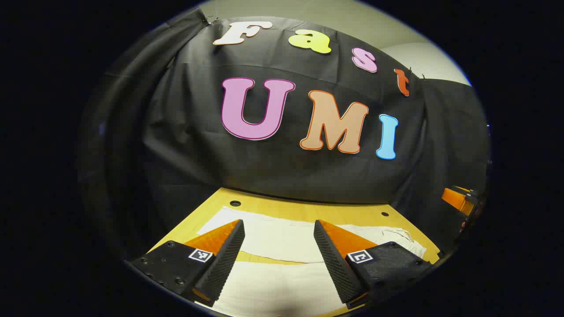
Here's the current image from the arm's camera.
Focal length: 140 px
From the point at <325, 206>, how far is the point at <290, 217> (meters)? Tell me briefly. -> Close to 0.190 m.
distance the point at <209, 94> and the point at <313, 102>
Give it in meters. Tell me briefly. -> About 0.401 m apart.
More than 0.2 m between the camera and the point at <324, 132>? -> yes
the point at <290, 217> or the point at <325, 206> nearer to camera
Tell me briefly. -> I'd say the point at <290, 217>.
